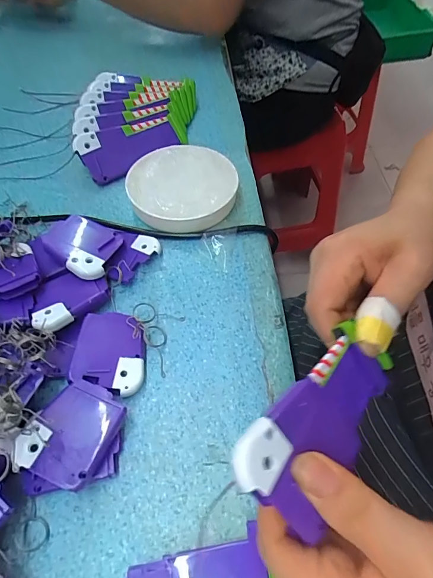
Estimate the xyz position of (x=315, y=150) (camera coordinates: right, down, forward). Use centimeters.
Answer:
(23.8, -33.2, 88.6)

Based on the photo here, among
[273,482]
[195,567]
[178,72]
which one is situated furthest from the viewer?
[178,72]

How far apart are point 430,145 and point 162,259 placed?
0.913 feet

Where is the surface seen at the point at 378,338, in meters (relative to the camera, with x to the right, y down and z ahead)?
(0.090, 0.028, 0.206)

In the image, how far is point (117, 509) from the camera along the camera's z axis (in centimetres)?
23.3

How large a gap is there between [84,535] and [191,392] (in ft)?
0.35

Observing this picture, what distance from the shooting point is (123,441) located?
25.5cm

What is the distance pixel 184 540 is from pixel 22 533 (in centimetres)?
9.9

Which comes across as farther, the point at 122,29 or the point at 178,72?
the point at 178,72

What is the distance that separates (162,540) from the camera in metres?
0.22

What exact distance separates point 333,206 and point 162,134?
761mm

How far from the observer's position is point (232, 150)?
1.372ft

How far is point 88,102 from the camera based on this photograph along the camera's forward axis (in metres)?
0.41

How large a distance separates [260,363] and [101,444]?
12.5cm

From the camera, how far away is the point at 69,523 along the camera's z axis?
229 mm

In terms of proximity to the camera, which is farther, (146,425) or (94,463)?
(146,425)

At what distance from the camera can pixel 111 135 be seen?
15.40 inches

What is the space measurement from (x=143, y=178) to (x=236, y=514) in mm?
288

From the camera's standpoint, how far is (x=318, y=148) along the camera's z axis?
0.88 m

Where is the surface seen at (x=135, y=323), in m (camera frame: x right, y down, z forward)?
(-0.063, 0.027, 0.290)

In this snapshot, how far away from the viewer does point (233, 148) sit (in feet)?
1.38

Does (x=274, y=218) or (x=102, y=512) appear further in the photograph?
(x=274, y=218)

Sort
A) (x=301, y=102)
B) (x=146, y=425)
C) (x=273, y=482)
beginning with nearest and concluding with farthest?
(x=273, y=482), (x=146, y=425), (x=301, y=102)
